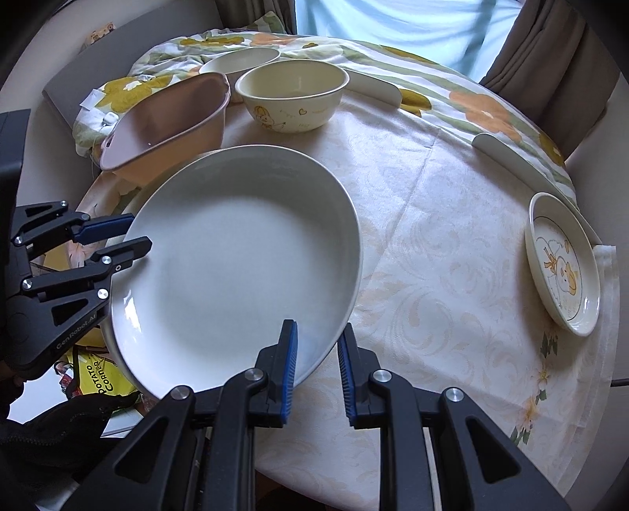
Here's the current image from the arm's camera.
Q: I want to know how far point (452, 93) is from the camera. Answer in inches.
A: 22.7in
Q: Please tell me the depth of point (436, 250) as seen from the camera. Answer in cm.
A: 18.5cm
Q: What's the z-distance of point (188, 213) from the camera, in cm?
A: 17.2cm
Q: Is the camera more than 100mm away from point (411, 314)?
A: yes
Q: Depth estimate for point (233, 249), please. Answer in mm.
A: 164mm
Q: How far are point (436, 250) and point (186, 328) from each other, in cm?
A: 20.2cm
